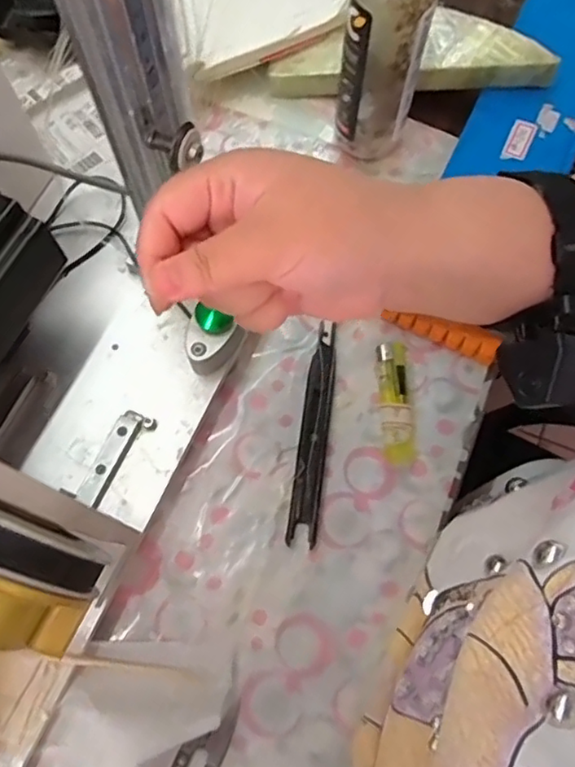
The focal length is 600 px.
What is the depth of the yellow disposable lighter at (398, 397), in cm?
38.9
